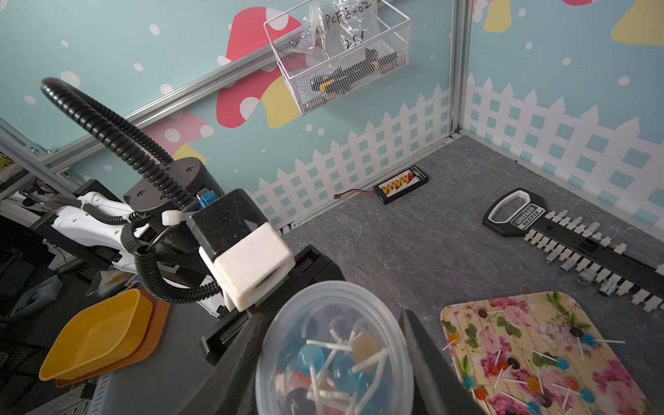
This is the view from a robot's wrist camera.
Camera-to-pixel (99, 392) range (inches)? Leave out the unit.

22

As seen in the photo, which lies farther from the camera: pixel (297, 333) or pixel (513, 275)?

pixel (513, 275)

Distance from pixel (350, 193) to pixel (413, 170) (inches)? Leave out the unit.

8

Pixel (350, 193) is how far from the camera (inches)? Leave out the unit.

29

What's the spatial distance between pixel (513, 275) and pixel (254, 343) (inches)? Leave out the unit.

22

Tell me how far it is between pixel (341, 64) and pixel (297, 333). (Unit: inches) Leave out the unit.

18

